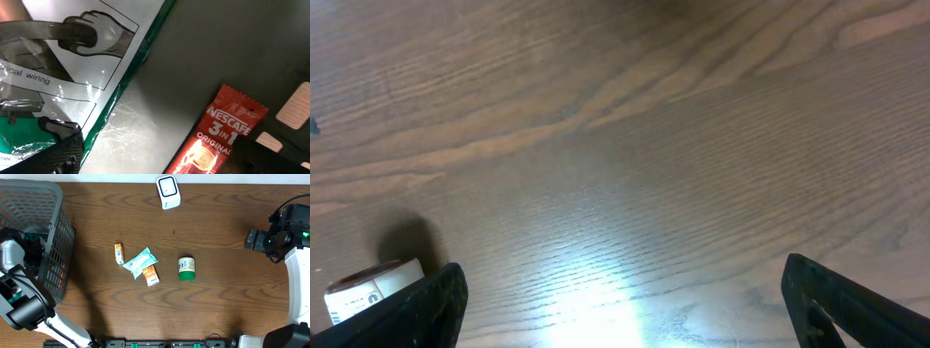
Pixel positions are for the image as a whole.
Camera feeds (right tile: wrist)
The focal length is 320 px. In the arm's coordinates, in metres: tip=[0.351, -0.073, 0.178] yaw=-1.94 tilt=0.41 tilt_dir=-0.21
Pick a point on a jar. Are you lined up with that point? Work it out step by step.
Jar: pixel (368, 289)
Going straight down, the gripper lands at: (632, 207)
Error right in the image ≈ -0.199 m
Error up in the image ≈ -0.058 m
Image right, in the arm's axes = (cos(yaw), sin(yaw)) = (cos(-1.94), sin(-1.94)) = (-0.361, -0.933)
Image up, in the arm's axes = (-sin(yaw), cos(yaw)) = (0.933, -0.361)
Move = error right × image right + error up × image up = -0.199 × (-0.361, -0.933) + (-0.058) × (0.933, -0.361) = (0.018, 0.207) m
Target = tip + move = (0.351, -0.073) + (0.018, 0.207) = (0.369, 0.134) m
Distance to move = √(0.018² + 0.207²) = 0.208 m
Lined up (within 0.02 m)? 0.208 ≥ 0.02, so no
